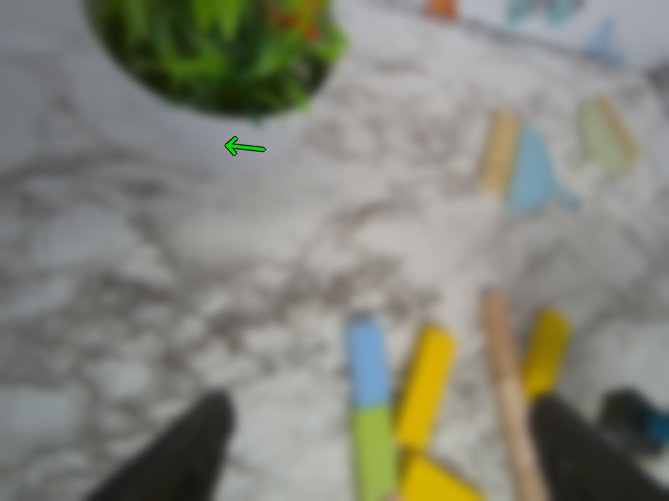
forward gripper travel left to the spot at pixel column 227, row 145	12.3 centimetres
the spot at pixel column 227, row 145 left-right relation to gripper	Left
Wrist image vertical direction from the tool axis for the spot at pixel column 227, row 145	Up
